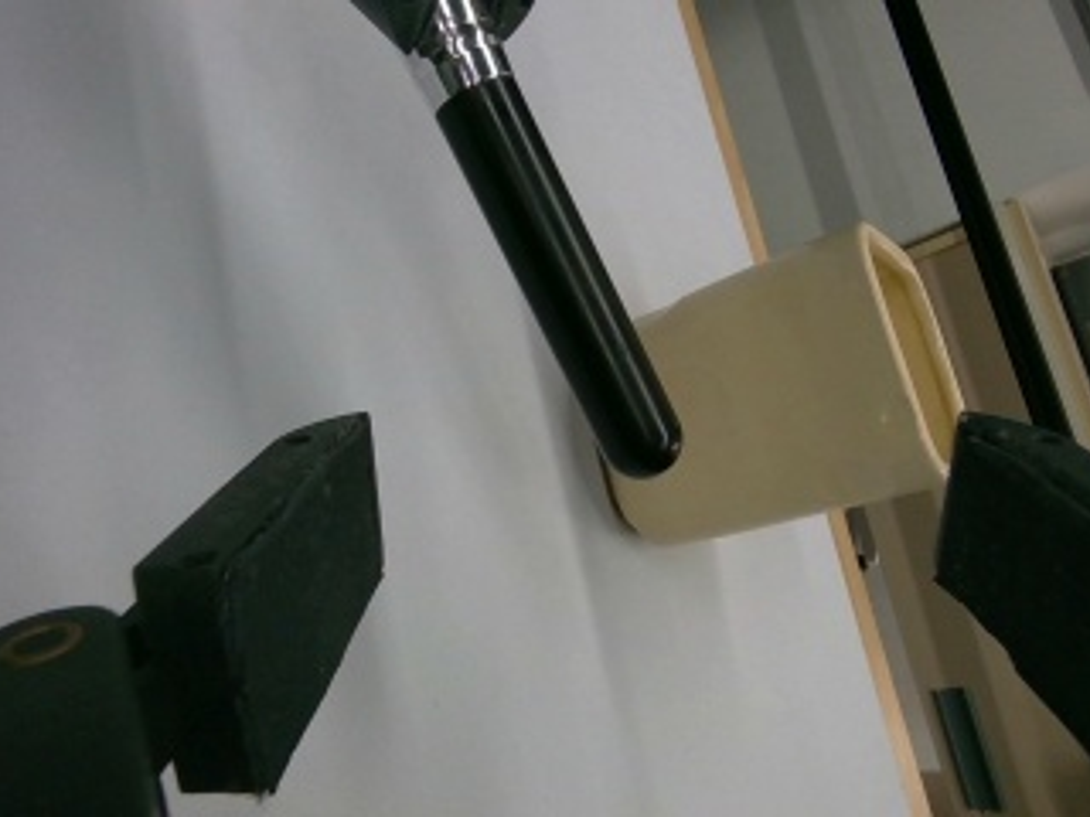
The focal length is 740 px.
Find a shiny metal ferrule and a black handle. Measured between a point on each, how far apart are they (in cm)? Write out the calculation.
Shiny metal ferrule: pixel (461, 42), depth ≈ 13.1 cm
Black handle: pixel (485, 120), depth ≈ 13.2 cm
Offset across the image ≈ 1.4 cm
Depth offset = 13.2 - 13.1 = 0.1 cm
Straight-line distance = sqrt(offset across the image^2 + depth offset^2) = sqrt(1.4^2 + 0.1^2) = 1.4 cm
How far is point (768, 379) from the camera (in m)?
0.224
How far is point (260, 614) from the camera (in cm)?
6.6
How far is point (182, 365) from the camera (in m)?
0.157
